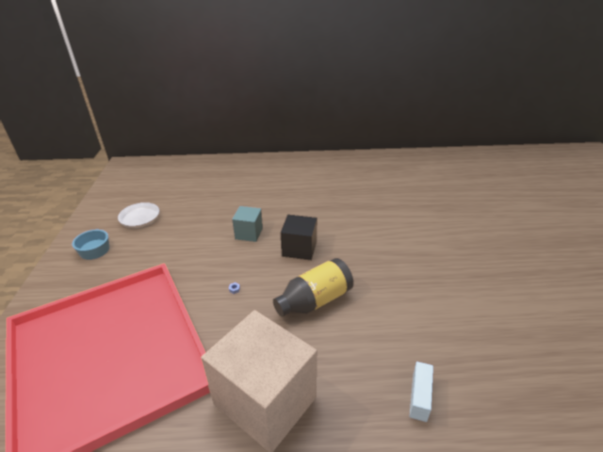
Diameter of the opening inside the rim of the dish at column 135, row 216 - 2.9 inches
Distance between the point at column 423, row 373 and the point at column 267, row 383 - 8.3 inches
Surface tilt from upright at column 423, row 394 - 90 deg
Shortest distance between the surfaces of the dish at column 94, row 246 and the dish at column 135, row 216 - 1.7 inches
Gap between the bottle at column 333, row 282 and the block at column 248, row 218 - 6.1 inches
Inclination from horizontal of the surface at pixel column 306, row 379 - 90 deg
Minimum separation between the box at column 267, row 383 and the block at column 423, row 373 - 4.6 inches
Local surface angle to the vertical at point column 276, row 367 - 90 deg
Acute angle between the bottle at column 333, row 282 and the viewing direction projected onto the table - 56 deg
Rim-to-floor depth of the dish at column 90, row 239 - 0.8 inches
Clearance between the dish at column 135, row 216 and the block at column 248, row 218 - 6.8 inches
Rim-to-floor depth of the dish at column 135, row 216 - 0.4 inches
